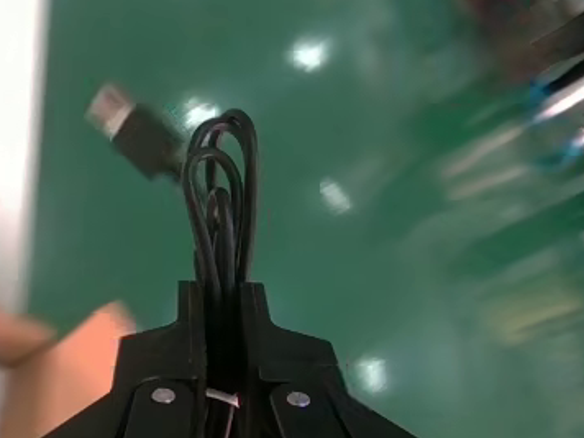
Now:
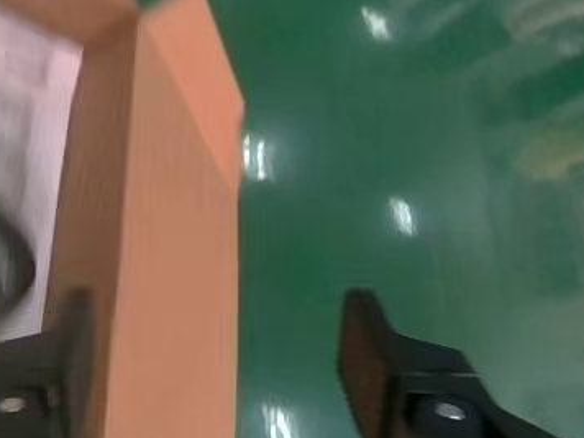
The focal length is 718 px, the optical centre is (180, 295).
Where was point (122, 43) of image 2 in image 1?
[38, 369]
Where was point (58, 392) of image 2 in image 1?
on the gripper
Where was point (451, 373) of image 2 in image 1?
on the gripper
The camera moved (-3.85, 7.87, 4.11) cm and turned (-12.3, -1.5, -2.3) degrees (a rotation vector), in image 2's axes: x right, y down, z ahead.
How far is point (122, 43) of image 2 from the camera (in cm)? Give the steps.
Match in image 1: (38, 369)
Lens distortion: small
Without the rotation = (38, 369) rotated by (12.3, 1.5, 2.3) degrees = (58, 209)
Shift in y = 209 - 43 = 166 px
Pixels from centre = 209 - 295 = -86 px
Depth = (focal length * move down - pixels from centre * move ahead) / shift = (718 * 7.87 - (-86) * 4.11) / 166 = (5650.66 - (-353.46)) / 166 = 6004.12 / 166 = 36.2 cm
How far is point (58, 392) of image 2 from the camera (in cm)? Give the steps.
Match in image 1: it moves with the camera, so can't triangulate
Depth ~ 12.1 cm
